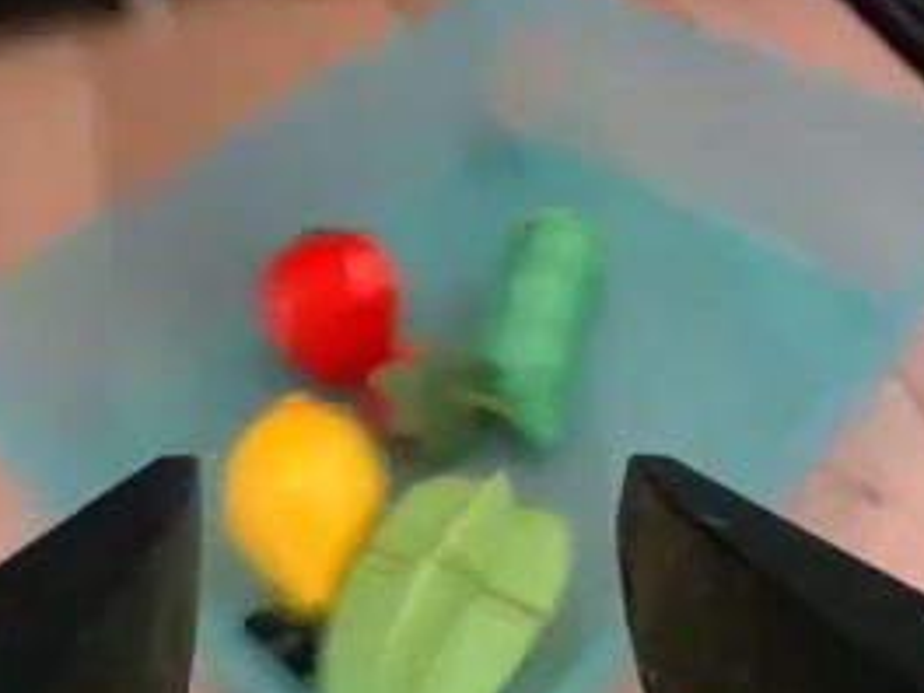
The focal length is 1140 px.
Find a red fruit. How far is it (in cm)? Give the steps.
Location: (327, 285)
Edge pixels: (330, 232), (330, 383)
Span in the image = 383 - 232 = 151 px
Physical span ≈ 4.5 cm
Distance = focal length × physical span / span in the image = 1140 × 4.5 / 151 = 34.0 cm
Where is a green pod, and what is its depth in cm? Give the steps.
Location: (554, 271)
Edge pixels: (488, 311), (586, 337)
Span in the image = √((586 - 488)² + (337 - 311)²) = 101 px
Physical span ≈ 3.1 cm
Distance = focal length × physical span / span in the image = 1140 × 3.1 / 101 = 35.0 cm
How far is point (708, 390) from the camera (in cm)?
34.5
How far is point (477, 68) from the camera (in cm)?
42.0
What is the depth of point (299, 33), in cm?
50.8
